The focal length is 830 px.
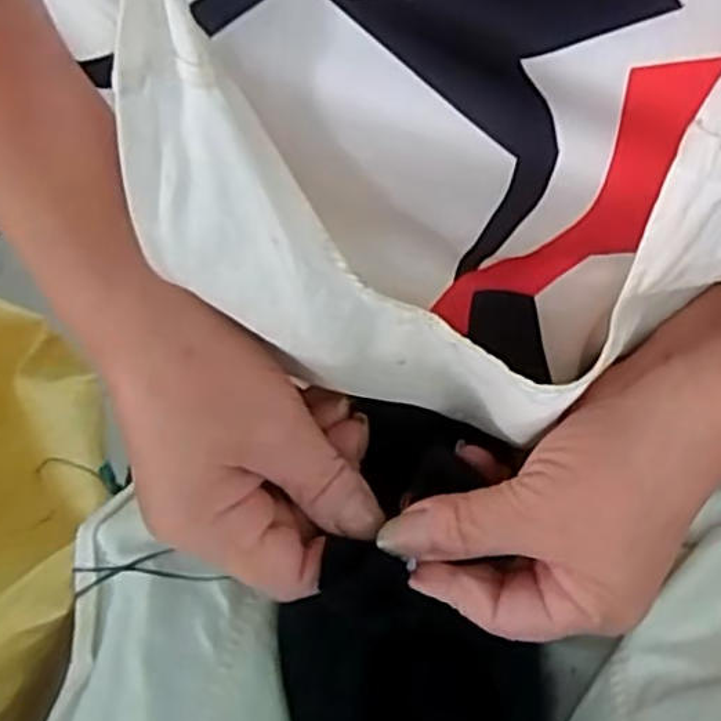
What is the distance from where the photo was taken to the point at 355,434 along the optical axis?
0.317 metres

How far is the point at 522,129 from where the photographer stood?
0.642 feet

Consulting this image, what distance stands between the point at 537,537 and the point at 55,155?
0.711 feet

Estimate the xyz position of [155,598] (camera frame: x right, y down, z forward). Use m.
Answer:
(-0.080, 0.097, 0.351)

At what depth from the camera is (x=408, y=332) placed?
11.06 inches

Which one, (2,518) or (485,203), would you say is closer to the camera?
(485,203)

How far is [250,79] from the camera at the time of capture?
0.209 meters

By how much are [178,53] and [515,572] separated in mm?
198

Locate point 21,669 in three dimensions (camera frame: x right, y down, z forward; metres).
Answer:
(-0.204, 0.192, 0.551)

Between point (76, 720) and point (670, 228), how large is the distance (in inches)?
12.00

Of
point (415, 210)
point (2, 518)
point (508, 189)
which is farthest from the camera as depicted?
point (2, 518)

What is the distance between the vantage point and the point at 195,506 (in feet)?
0.941

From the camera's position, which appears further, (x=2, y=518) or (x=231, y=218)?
(x=2, y=518)

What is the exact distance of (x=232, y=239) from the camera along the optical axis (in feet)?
0.782

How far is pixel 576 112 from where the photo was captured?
182 mm

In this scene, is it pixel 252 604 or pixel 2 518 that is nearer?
pixel 252 604

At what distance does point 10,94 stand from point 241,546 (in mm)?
183

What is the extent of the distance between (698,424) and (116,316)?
194mm

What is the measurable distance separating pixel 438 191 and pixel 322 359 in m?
0.088

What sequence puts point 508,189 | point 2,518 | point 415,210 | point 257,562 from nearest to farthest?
point 508,189 < point 415,210 < point 257,562 < point 2,518

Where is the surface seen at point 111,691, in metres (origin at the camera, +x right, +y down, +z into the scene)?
(-0.095, 0.131, 0.346)

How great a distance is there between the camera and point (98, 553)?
375mm

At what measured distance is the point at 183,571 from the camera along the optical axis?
0.357 m
